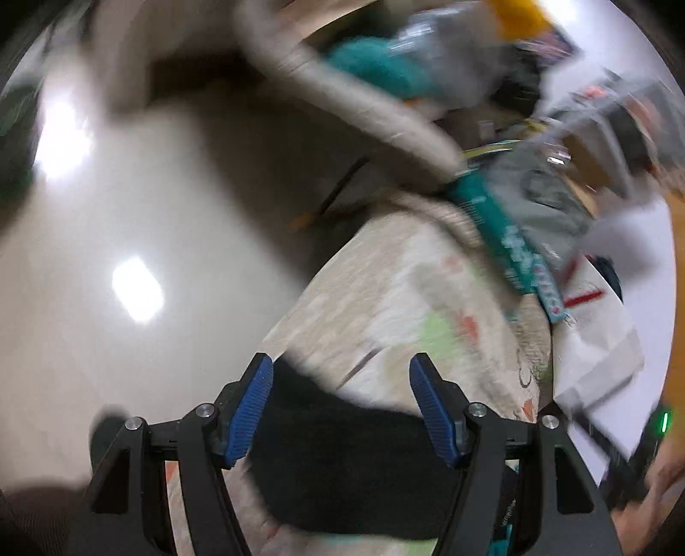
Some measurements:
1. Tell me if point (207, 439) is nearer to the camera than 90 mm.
yep
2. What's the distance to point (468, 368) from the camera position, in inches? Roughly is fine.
16 in
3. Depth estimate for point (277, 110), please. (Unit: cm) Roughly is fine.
93 cm
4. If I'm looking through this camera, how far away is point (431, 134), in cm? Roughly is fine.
43 cm
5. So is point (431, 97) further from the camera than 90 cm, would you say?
nope
